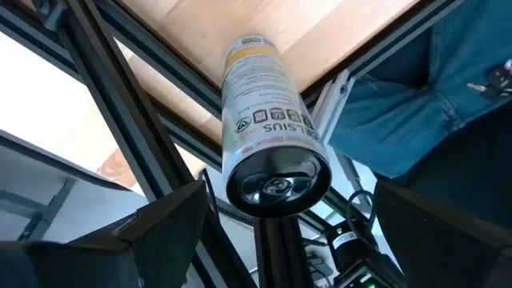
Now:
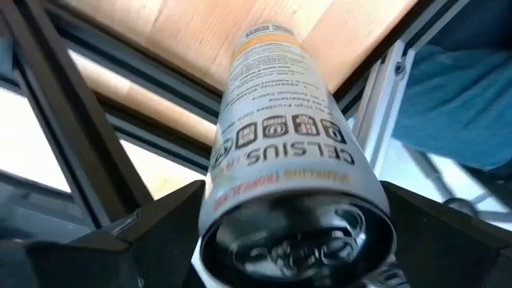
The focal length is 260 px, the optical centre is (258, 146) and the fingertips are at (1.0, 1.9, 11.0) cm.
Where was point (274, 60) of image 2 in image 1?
[269, 70]
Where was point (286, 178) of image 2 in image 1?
[286, 140]
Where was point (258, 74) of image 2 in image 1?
[260, 78]
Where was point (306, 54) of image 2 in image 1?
[286, 68]
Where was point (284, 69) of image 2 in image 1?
[276, 78]
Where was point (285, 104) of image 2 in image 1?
[281, 101]
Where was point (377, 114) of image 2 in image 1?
[323, 119]
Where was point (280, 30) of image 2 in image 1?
[268, 44]
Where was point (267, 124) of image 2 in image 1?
[272, 111]
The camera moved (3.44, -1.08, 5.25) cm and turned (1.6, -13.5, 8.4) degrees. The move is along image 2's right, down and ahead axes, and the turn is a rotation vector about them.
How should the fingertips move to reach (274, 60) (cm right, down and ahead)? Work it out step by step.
Same point in image 1: (269, 70)
Lens distortion: small
Without the rotation = (269, 70) rotated by (-1.6, 13.5, -8.4) degrees = (320, 70)
Shift in x = 320 - 274 = 46 px
Pixels from centre = 320 - 258 = 62 px
Depth = (focal length × move right - pixels from centre × move ahead) / shift = (260 × 3.44 - 62 × 5.25) / 46 = (894.4 - 325.5) / 46 = 568.9 / 46 = 12.4 cm
Right of the camera = (x - centre x) × depth / focal length = (274 - 258) × 12.4 / 260 = 0.8 cm
Down from the camera = (y - centre y) × depth / focal length = (60 - 146) × 12.4 / 260 = -4.1 cm
Offset = (right, down, depth) - fingertips = (0.8, -4.1, 12.4) - (1.0, 1.9, 11.0) = (-0.2, -6.0, 1.4) cm
Between the fingers? no
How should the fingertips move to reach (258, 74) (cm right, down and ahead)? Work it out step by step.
Same point in image 1: (260, 78)
Lens distortion: small
Without the rotation = (260, 78) rotated by (-1.6, 13.5, -8.4) degrees = (312, 80)
Shift in x = 312 - 258 = 54 px
Pixels from centre = 312 - 258 = 54 px
Depth = (focal length × move right - pixels from centre × move ahead) / shift = (260 × 3.44 - 54 × 5.25) / 54 = (894.4 - 283.5) / 54 = 610.9 / 54 = 11.3 cm
Right of the camera = (x - centre x) × depth / focal length = (258 - 258) × 11.3 / 260 = 0.0 cm
Down from the camera = (y - centre y) × depth / focal length = (74 - 146) × 11.3 / 260 = -3.1 cm
Offset = (right, down, depth) - fingertips = (0.0, -3.1, 11.3) - (1.0, 1.9, 11.0) = (-1.0, -5.0, 0.3) cm
Between the fingers? no
